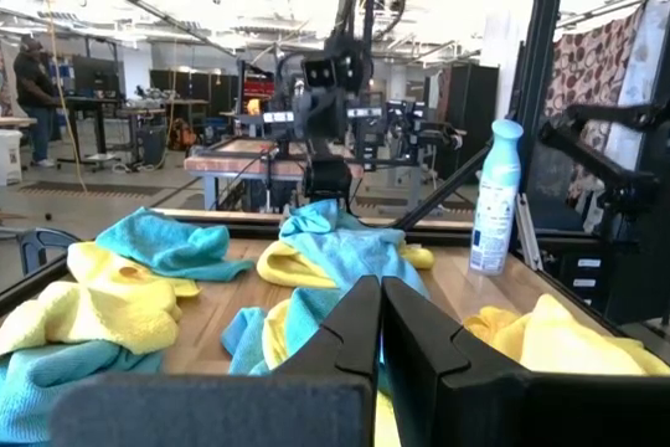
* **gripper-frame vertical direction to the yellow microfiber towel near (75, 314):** Down.
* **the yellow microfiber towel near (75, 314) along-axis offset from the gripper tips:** 20 centimeters.
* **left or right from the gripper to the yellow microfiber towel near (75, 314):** Left.
